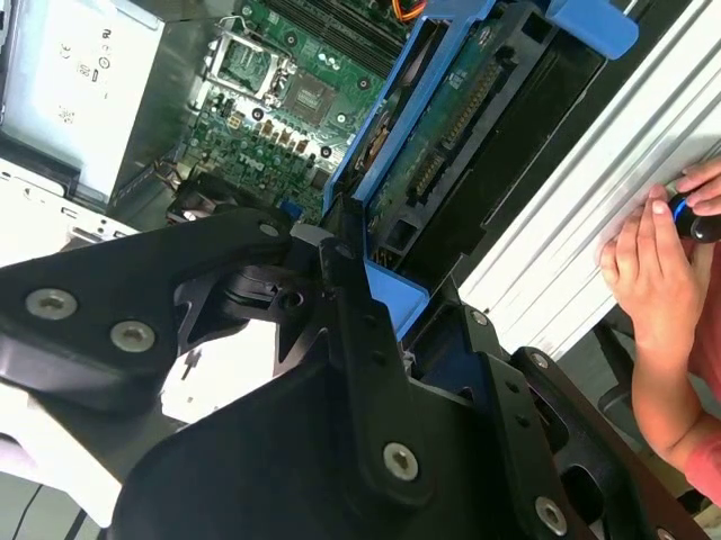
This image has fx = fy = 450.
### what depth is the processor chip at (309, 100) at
42.4 cm

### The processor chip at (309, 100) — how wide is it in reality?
4.1 cm

